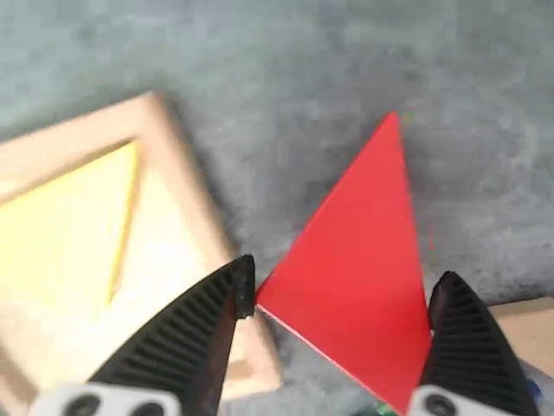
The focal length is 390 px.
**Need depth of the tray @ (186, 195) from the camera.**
Roughly 126 millimeters from the viewpoint.

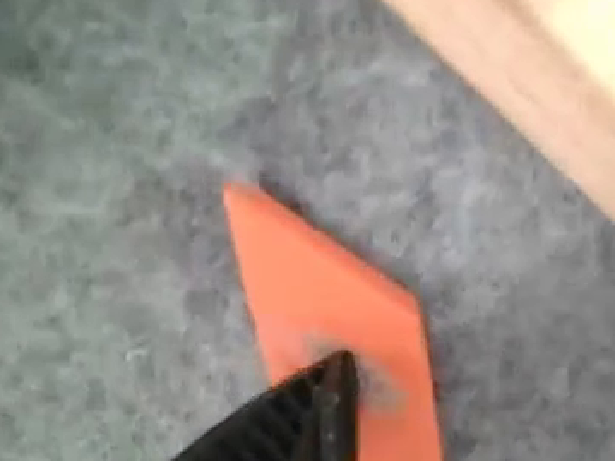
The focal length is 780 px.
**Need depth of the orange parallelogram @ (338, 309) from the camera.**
Roughly 121 millimeters from the viewpoint.

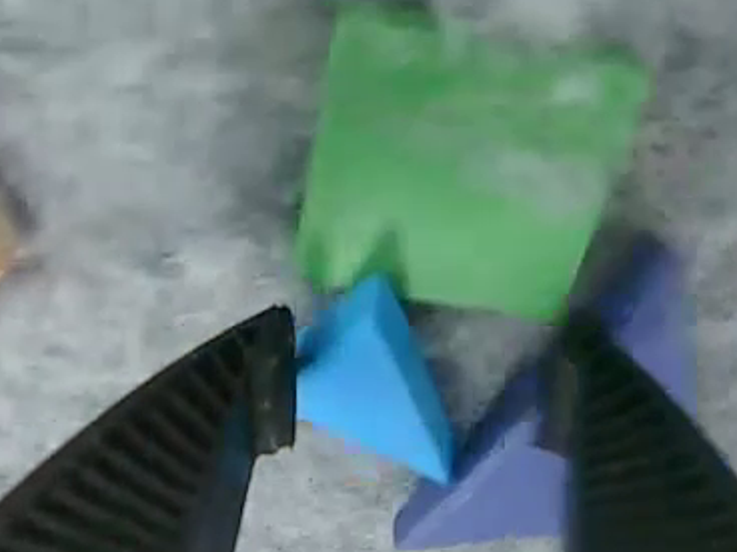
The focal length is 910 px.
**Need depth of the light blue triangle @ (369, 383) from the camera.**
Roughly 125 millimeters from the viewpoint.

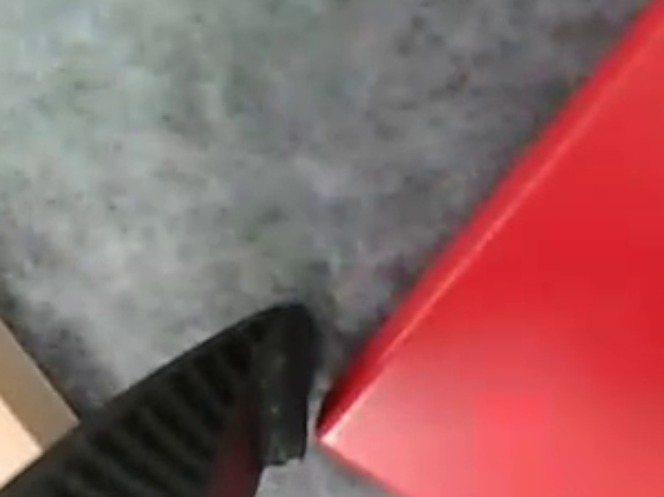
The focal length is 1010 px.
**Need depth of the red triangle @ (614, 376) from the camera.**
Roughly 104 millimeters from the viewpoint.

